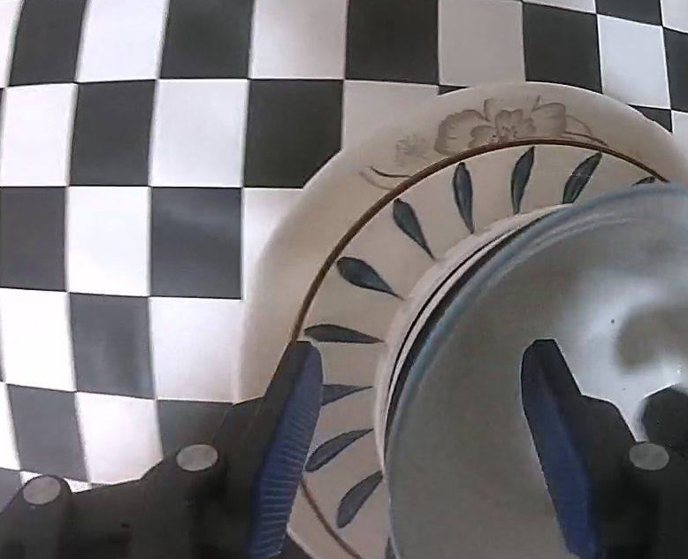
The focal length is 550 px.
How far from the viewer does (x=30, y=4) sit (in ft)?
0.62

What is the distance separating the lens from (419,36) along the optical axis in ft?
0.65

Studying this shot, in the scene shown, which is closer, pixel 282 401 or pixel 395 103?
pixel 282 401

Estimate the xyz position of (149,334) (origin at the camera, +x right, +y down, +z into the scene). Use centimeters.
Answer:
(-7.7, 2.3, 20.7)

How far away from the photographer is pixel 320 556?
175 millimetres

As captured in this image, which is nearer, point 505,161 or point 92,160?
point 505,161

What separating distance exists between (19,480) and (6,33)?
19.9 cm

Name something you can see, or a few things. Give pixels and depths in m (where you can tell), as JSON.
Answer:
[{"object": "top bowl", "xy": [638, 301]}, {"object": "grey-flower plate", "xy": [505, 123], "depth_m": 0.165}, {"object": "blue-leaf plate", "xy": [363, 264], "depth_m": 0.171}]

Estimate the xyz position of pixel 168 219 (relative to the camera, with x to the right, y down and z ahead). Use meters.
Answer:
(-0.068, -0.021, 0.202)

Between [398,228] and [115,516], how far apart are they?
0.12 m

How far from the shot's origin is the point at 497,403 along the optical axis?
0.16 m

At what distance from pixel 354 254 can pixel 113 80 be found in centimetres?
12.3

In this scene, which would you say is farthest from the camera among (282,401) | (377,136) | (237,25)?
(237,25)

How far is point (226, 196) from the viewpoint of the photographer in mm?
202

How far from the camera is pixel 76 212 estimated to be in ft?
0.66

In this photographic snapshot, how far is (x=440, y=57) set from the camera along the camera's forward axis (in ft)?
0.66

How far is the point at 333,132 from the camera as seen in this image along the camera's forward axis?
20.2cm

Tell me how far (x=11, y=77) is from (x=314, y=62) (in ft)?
0.44
